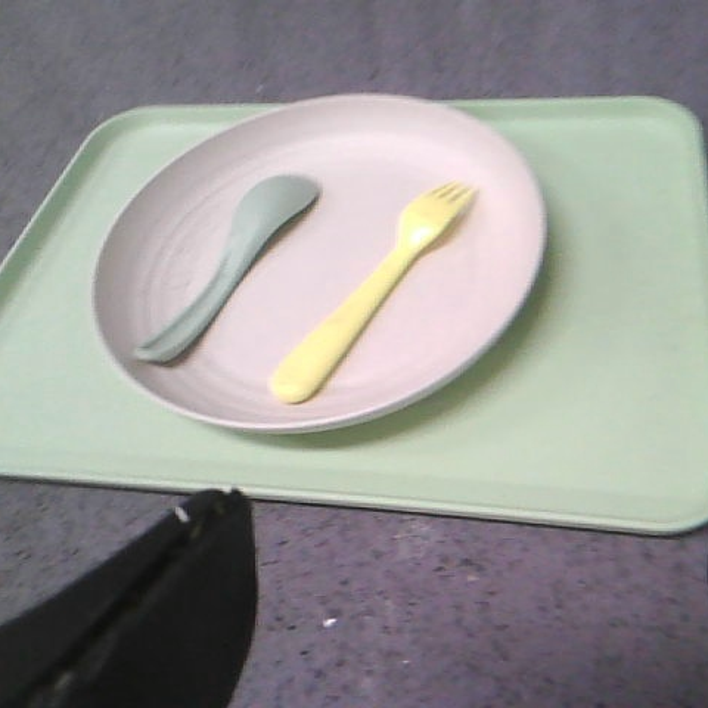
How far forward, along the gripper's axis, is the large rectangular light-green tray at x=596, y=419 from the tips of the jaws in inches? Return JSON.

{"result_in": 7.1}

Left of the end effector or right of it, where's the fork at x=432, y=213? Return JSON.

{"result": "left"}

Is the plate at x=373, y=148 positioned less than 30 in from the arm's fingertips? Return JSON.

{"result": true}

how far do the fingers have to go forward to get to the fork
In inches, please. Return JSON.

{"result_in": 11.0}

